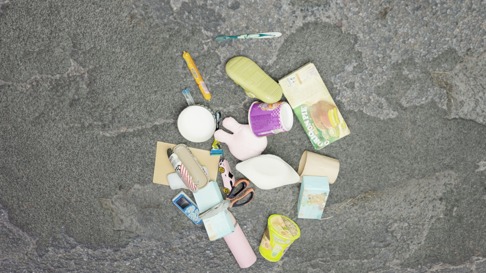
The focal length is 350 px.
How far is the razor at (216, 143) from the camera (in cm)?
109.0
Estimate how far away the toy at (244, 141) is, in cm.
107.0
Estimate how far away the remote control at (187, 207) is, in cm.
116.7
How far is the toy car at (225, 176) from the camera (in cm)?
111.0
